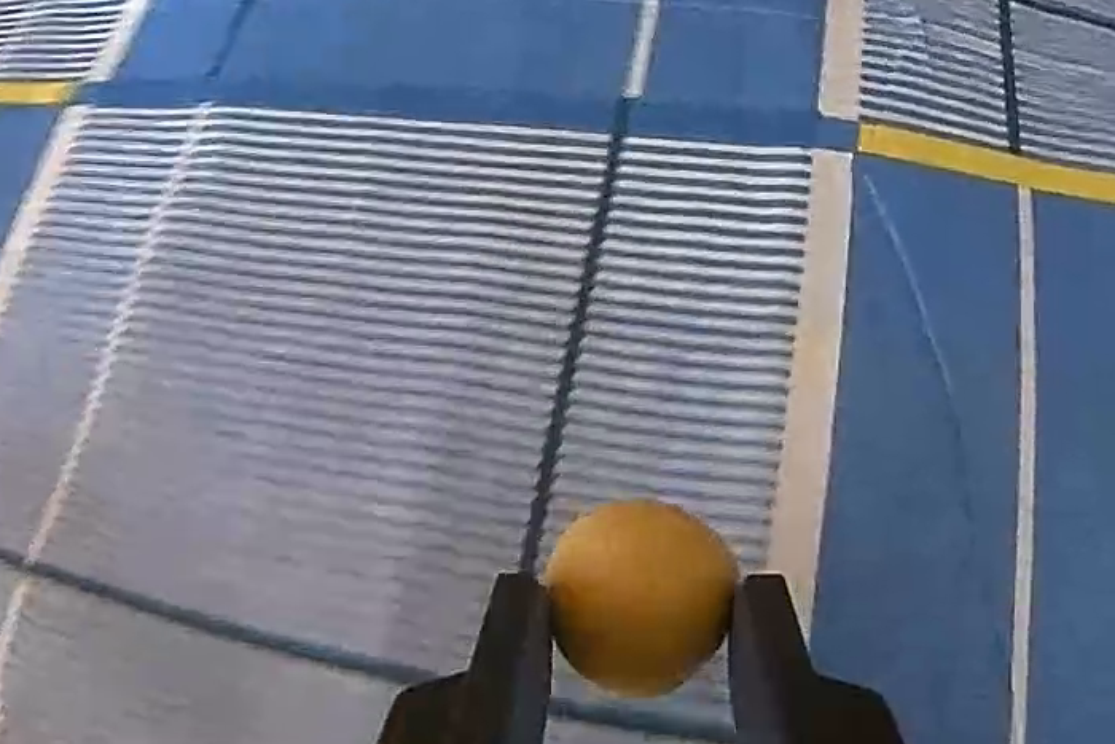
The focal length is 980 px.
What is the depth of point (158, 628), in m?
0.15
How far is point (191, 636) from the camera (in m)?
0.15
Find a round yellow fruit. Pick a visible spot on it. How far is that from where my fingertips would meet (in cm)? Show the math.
Where the fingertips would meet: pixel (645, 613), depth ≈ 12.9 cm
Round yellow fruit: pixel (642, 593), depth ≈ 11.3 cm
Forward = object depth - fingertip depth = 11.3 - 12.9 = -1.6 cm
Right of the fingertips ≈ 0.0 cm
Down from the fingertips ≈ -0.7 cm
Total distance = √(forward² + right² + down²) = √((-1.6)² + 0.0² + (-0.7)²) = 1.7 cm
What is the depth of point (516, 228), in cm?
17.7
